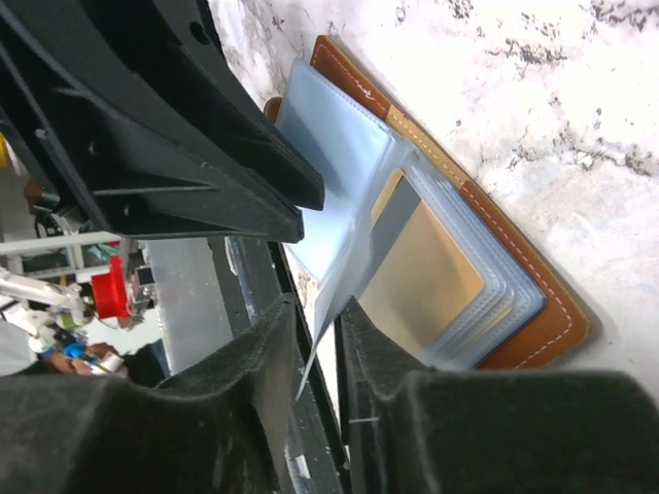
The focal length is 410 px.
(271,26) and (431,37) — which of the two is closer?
(431,37)

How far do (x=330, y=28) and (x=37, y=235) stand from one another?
2.264 metres

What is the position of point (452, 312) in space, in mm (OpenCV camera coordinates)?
(39, 20, 130)

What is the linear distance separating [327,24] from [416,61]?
0.207ft

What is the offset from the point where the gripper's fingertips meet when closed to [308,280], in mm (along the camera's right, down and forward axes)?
(-9, -1, 92)

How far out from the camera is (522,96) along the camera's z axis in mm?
114

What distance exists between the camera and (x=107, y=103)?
0.123 metres

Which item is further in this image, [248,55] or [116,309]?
[116,309]

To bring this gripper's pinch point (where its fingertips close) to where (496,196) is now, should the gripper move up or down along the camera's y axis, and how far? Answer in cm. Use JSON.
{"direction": "up", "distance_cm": 3.6}

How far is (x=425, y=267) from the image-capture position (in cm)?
13.6

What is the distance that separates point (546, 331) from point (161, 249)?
616 millimetres

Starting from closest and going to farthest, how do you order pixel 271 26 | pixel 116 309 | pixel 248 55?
pixel 271 26 → pixel 248 55 → pixel 116 309

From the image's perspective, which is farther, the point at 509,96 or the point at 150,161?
the point at 150,161

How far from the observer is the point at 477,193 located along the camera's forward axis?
130 mm

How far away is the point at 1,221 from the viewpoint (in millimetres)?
1876

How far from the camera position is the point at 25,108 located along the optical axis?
13.9 centimetres

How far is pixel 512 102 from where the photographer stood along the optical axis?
11.7 cm

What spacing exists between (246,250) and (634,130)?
0.878 ft

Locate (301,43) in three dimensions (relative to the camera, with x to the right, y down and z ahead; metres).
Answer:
(-0.016, -0.106, 0.206)

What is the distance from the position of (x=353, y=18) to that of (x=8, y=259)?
2382 millimetres

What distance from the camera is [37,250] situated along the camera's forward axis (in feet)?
6.028

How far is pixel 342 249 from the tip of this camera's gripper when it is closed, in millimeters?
43

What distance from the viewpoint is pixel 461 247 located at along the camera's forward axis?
12.2 cm

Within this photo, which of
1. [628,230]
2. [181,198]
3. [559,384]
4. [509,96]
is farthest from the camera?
[181,198]

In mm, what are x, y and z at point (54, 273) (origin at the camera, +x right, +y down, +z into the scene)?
(-1410, 117, 2018)

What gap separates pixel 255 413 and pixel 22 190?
7.891 ft

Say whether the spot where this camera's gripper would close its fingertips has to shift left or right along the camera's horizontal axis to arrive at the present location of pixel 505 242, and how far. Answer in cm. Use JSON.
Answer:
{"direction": "right", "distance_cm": 5.8}
